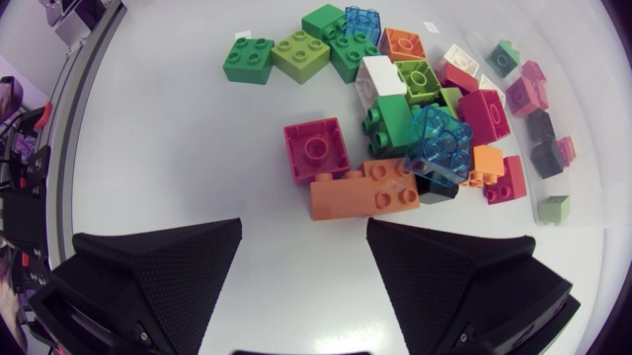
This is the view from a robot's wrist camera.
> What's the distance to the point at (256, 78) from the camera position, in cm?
About 15.5 centimeters
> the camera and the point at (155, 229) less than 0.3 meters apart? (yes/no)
Yes
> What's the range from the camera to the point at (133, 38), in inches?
About 7.5 inches
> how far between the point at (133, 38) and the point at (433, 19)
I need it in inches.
About 14.6 inches
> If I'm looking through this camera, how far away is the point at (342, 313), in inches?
About 4.7 inches
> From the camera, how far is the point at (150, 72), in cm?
About 17.0 centimeters
